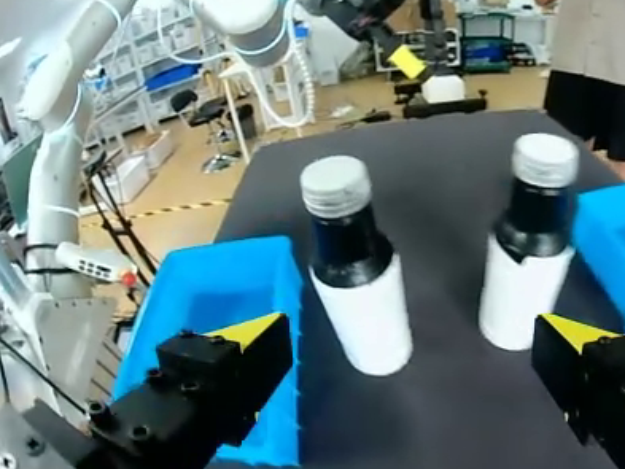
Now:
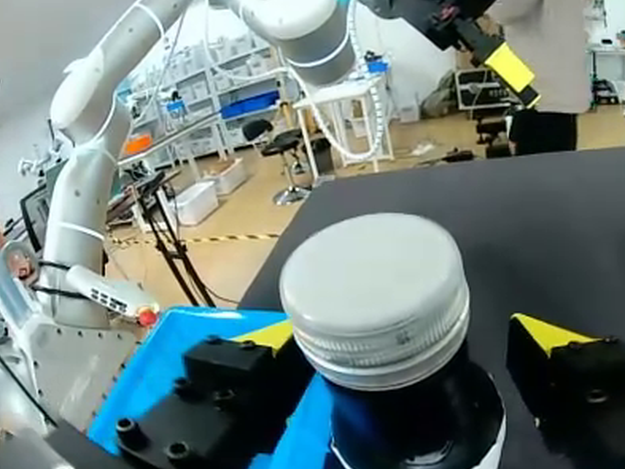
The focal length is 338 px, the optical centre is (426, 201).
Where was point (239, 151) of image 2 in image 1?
[164, 123]
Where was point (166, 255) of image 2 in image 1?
[111, 233]
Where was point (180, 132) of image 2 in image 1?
[109, 110]
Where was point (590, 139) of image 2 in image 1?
[500, 100]
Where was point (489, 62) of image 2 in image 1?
[392, 58]
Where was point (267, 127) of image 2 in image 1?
[192, 98]
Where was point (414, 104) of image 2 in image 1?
[333, 67]
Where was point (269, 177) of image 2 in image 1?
[195, 147]
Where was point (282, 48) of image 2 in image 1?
[230, 39]
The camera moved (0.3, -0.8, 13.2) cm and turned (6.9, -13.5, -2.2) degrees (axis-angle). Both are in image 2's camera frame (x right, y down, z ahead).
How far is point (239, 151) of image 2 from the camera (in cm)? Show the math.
In image 1: (164, 123)
Lens distortion: too large to triangulate
Depth by eye ≈ 402.6 cm
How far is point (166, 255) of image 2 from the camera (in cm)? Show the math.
In image 1: (111, 233)
Lens distortion: too large to triangulate
Depth by eye ≈ 109.5 cm
